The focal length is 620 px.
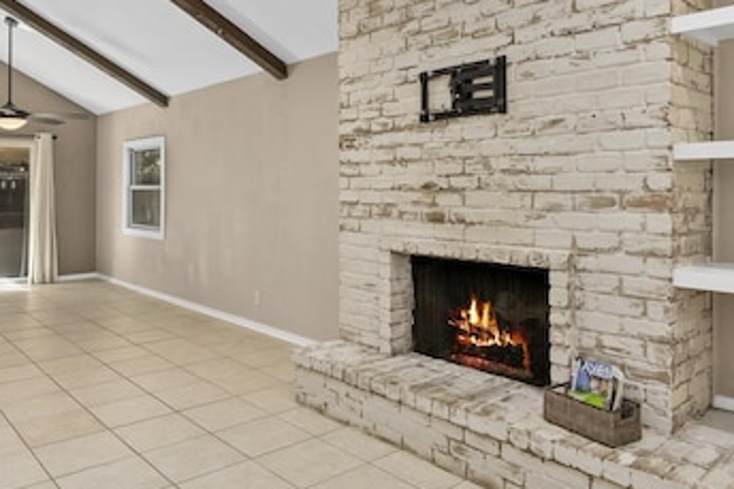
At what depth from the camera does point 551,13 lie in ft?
10.0

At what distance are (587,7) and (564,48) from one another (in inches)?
8.3

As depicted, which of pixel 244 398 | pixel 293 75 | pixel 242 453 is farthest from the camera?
pixel 293 75

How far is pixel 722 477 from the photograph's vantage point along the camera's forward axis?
243 centimetres

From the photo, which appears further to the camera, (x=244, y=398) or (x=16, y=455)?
(x=244, y=398)

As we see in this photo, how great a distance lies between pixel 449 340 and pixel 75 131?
7201mm

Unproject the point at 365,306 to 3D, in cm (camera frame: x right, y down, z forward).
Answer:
(-2, 39, 415)

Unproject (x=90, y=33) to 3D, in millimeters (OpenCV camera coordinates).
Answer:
(-2921, -2231, 6086)

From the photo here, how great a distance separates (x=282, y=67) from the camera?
5324 millimetres

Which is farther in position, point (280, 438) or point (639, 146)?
point (280, 438)

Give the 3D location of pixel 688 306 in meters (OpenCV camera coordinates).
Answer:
(1.43, 0.26, 2.93)

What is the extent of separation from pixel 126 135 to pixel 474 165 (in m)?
6.20

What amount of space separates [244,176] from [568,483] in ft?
13.8

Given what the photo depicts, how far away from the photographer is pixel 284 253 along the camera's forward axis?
5.56 meters

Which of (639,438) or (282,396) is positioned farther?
(282,396)

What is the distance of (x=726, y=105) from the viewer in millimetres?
3001

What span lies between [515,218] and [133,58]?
4.96 m

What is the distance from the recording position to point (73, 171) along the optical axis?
8.82 metres

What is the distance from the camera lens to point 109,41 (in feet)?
20.1

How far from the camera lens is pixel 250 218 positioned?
19.6 ft

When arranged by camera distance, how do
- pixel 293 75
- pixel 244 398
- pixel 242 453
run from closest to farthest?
pixel 242 453, pixel 244 398, pixel 293 75

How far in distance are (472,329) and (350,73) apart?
1861mm

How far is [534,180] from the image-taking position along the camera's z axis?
321cm
